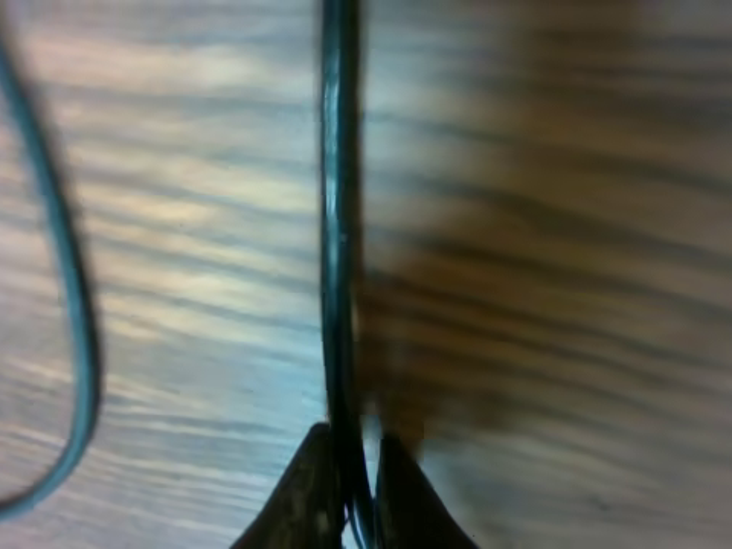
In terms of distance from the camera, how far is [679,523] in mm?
97

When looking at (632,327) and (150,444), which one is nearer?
(632,327)

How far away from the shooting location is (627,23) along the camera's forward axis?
0.061 m

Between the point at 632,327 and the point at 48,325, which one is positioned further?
the point at 48,325

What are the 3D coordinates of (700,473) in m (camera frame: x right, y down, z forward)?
(0.062, 0.037, 0.090)

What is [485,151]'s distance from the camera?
2.80 inches

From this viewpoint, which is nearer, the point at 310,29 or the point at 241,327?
the point at 310,29

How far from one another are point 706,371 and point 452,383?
0.042 metres

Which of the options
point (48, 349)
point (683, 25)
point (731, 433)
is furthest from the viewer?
point (48, 349)

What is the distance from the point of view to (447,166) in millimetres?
73

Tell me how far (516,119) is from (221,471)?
0.098 m

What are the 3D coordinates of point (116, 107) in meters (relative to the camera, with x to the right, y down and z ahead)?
(-0.040, -0.027, 0.078)

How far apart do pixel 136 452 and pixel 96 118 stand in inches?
3.07

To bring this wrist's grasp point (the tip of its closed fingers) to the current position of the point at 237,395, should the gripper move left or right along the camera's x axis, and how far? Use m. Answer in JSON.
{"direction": "left", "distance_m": 0.027}

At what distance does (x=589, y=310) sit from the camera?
0.260 ft

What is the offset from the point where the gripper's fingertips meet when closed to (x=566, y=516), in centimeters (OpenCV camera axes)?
(4.1, 1.5, 0.6)

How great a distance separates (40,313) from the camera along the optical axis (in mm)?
102

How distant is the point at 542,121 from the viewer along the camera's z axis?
68 millimetres

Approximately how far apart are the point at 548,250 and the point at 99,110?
74mm

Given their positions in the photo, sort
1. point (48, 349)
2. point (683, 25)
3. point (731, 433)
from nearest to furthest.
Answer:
point (683, 25)
point (731, 433)
point (48, 349)

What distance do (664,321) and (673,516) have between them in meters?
0.046

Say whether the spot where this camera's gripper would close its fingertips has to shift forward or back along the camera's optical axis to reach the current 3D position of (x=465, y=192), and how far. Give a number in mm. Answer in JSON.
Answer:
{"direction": "back", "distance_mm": 21}

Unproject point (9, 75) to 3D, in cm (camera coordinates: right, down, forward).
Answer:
(-5.7, -3.2, 7.9)

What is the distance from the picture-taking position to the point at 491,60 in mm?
66

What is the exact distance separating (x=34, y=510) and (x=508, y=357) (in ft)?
0.451

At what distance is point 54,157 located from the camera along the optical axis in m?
0.085

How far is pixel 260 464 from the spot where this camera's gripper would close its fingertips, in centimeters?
3.0
